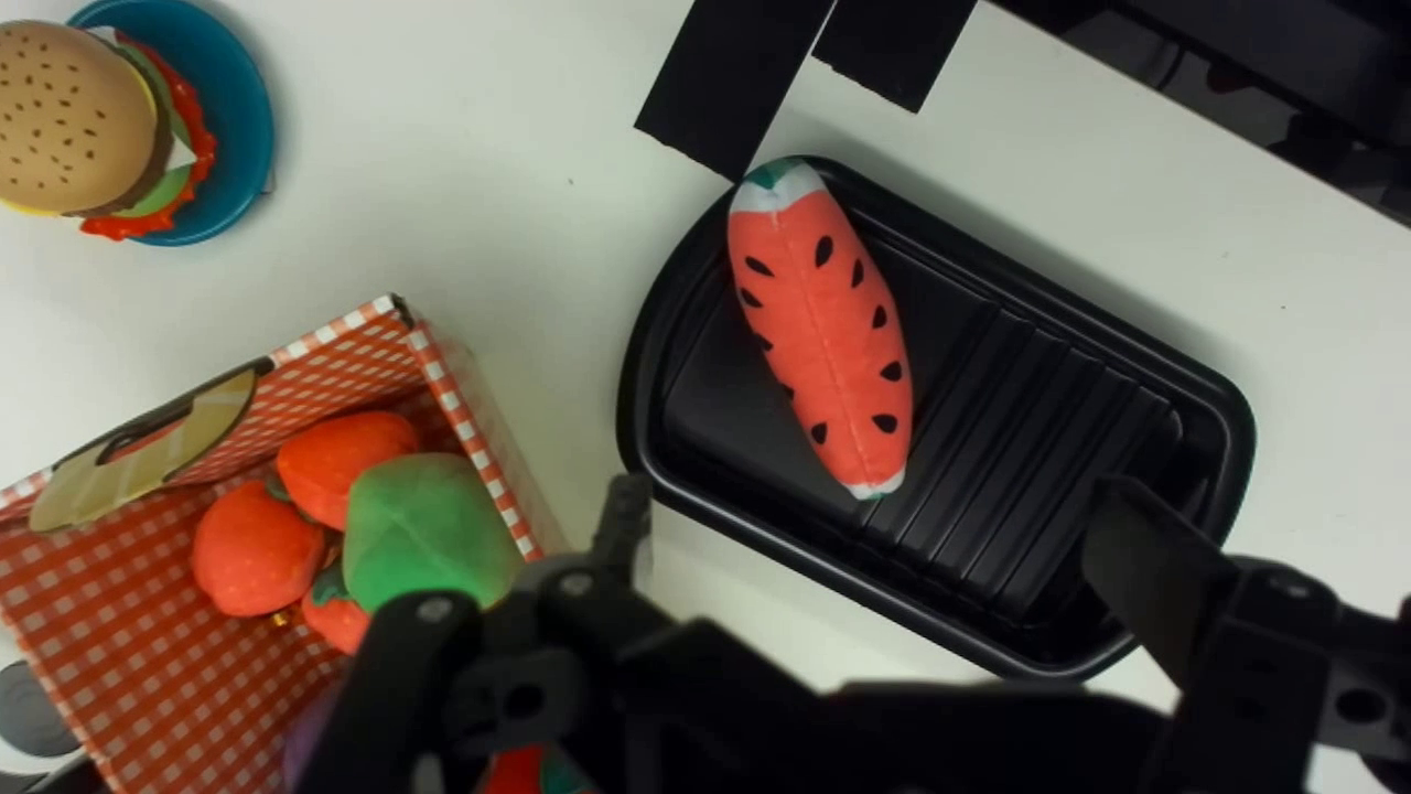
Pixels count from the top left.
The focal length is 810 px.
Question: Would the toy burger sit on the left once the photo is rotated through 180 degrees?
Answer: No

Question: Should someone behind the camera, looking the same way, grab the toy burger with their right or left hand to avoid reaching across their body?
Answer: Left

